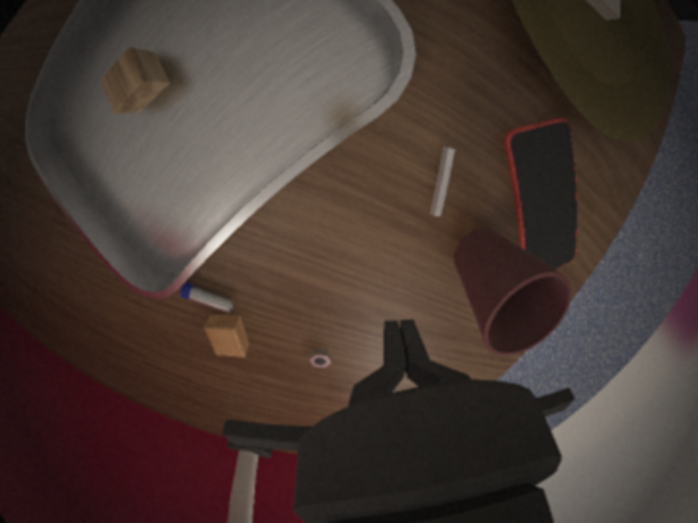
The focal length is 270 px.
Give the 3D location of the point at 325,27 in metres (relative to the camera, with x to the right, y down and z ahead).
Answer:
(-0.017, -0.148, 0.124)

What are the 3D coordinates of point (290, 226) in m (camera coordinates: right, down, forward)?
(-0.044, -0.026, 0.196)

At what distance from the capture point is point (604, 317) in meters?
1.517

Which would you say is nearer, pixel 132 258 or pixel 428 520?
pixel 428 520

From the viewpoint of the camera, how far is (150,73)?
110 mm

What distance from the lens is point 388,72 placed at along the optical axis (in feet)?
0.461

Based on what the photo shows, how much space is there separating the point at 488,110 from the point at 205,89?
196 millimetres

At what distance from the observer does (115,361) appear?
28.6 cm

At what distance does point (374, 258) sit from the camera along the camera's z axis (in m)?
0.211

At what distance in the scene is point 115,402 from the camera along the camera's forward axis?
320 mm

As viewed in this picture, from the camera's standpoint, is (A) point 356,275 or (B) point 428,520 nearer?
(B) point 428,520

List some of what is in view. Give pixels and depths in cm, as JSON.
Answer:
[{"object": "battery", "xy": [207, 298], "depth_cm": 21.2}, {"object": "tray", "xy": [212, 107], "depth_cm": 14.6}, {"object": "block", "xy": [226, 334], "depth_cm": 22.3}, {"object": "cup", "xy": [498, 278], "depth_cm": 14.1}, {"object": "phone", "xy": [544, 189], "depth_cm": 17.3}, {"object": "nut", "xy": [320, 361], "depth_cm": 26.4}]

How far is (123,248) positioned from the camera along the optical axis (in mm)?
185

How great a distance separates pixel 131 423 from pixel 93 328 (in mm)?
210

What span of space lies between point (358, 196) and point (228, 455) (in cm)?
49.0

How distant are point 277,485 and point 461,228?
1.659 feet

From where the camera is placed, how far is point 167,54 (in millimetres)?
120

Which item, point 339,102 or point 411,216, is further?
point 411,216
